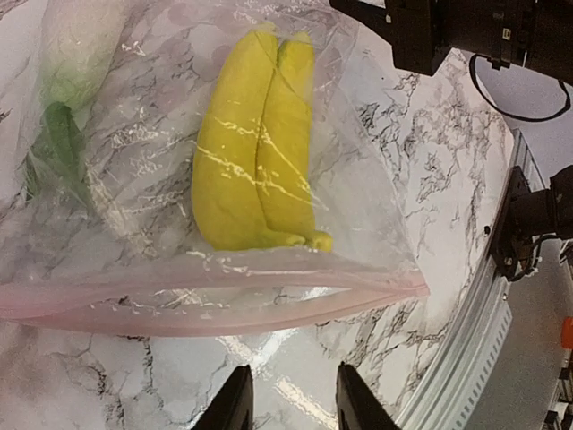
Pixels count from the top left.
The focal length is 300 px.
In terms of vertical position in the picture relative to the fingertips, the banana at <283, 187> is further up.
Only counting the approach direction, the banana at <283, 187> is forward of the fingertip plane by 9.2 cm.
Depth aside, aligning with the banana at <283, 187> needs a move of 0.6 cm to the left and 3.7 cm up.
